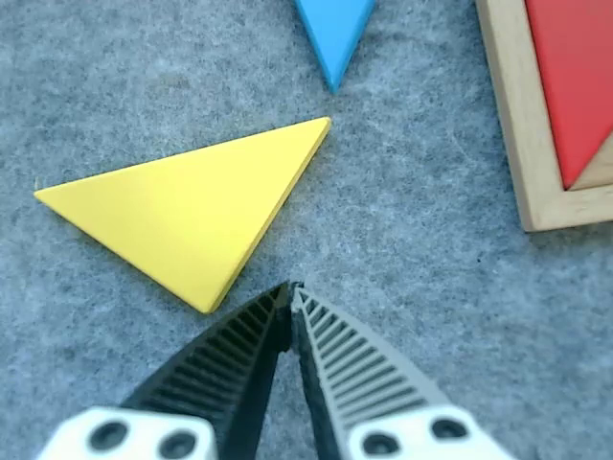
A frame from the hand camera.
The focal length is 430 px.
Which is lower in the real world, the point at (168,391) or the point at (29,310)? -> The point at (29,310)
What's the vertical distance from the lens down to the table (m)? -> 0.128 meters
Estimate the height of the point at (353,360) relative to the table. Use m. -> 0.037 meters
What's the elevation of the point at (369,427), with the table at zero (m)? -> 0.056 meters
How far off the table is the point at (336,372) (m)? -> 0.041 meters
